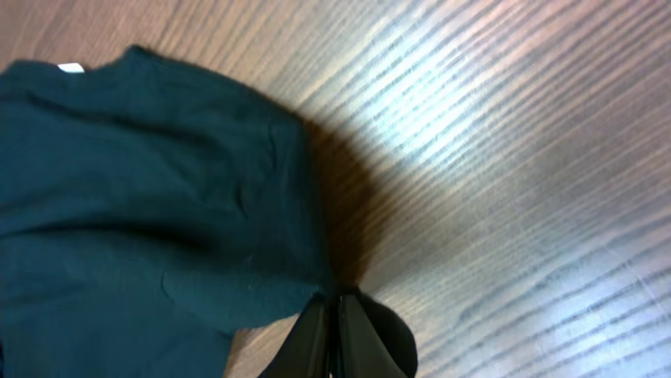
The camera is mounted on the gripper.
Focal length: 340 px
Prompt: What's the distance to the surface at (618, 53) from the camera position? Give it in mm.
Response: 155

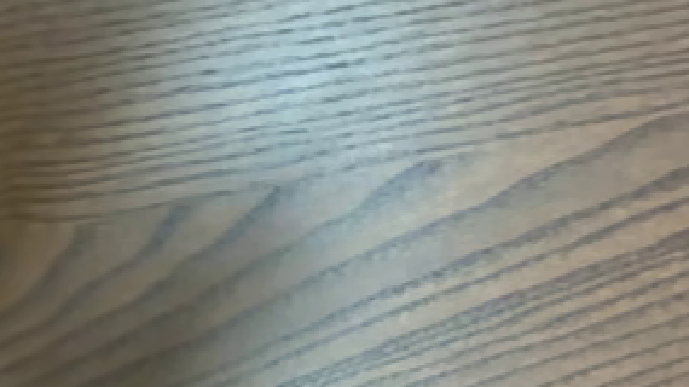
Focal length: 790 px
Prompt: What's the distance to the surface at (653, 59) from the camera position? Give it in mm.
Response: 279

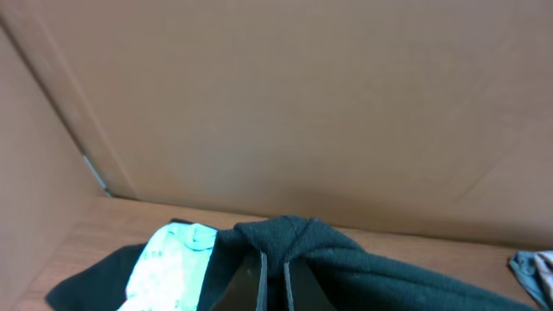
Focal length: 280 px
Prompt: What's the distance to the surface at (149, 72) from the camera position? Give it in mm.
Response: 476

